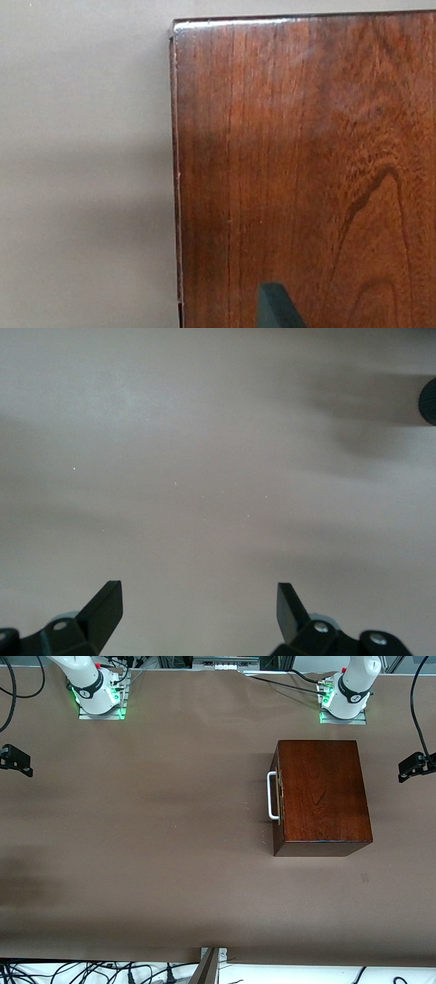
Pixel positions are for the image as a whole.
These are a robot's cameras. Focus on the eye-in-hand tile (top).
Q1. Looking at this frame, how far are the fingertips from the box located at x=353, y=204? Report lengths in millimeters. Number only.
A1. 250

